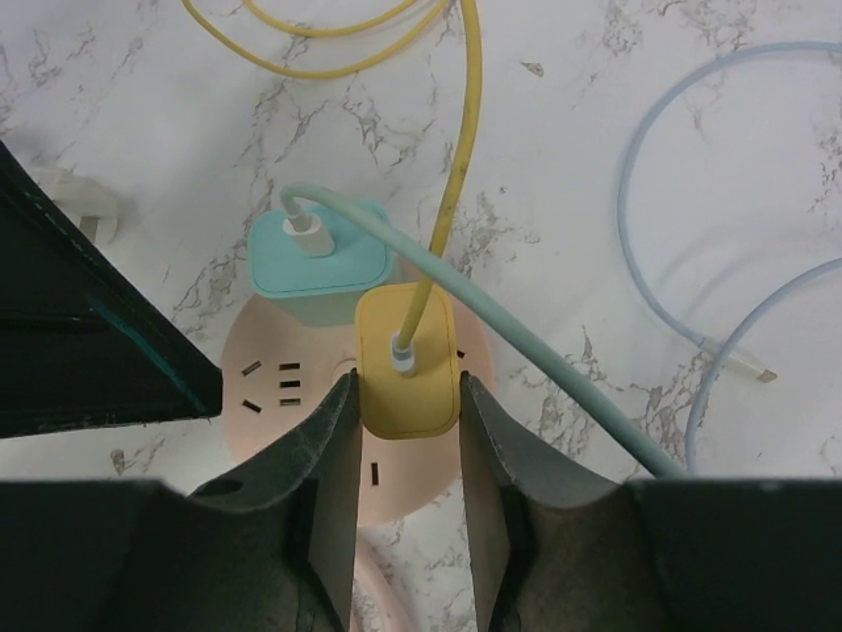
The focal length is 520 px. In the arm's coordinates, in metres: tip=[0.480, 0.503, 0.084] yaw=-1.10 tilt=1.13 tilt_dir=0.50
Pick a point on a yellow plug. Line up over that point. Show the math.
Yellow plug: pixel (416, 407)
Spot straight below the gripper: (411, 389)
Error right in the image ≈ 0.001 m
Error up in the image ≈ -0.006 m
Image right, in the arm's axes = (cos(yaw), sin(yaw)) = (cos(-1.10), sin(-1.10)) = (0.454, -0.891)
Image up, in the arm's axes = (-sin(yaw), cos(yaw)) = (0.891, 0.454)
Move = error right · image right + error up · image up = 0.001 · (0.454, -0.891) + (-0.006) · (0.891, 0.454) = (-0.005, -0.004) m
New position = tip + move = (0.480, 0.503) + (-0.005, -0.004) = (0.475, 0.499) m
Length of the move = √((-0.005)² + (-0.004)²) = 0.006 m
Lined up to begin with (within 0.02 m)? 0.006 < 0.02, so yes
